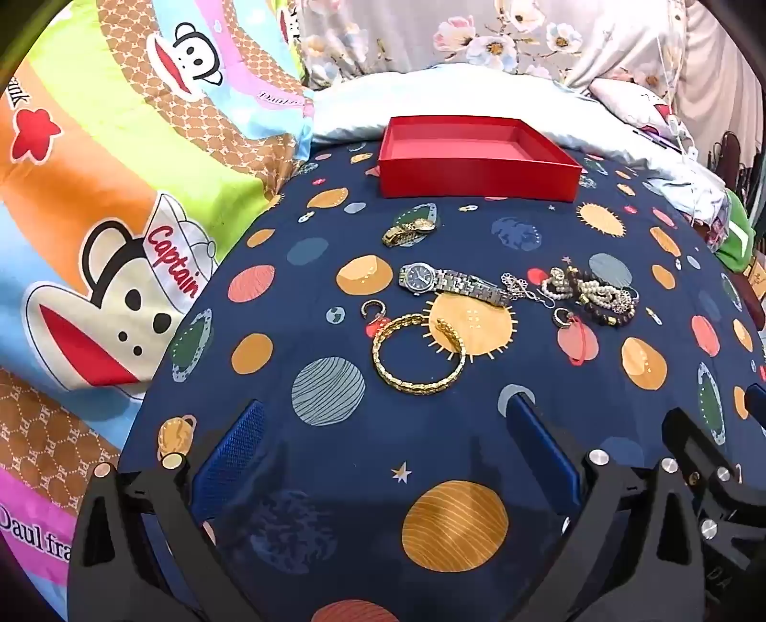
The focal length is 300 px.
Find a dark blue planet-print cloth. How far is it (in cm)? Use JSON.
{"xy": [376, 502], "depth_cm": 13.0}
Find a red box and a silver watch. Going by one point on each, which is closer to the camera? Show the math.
Red box: pixel (456, 169), depth ≈ 28.5 cm
Silver watch: pixel (416, 277), depth ≈ 22.2 cm
Comparison: 22.2 < 28.5
Closer: silver watch
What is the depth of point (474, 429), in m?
0.150
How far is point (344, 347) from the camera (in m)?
0.196
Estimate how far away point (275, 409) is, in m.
0.170
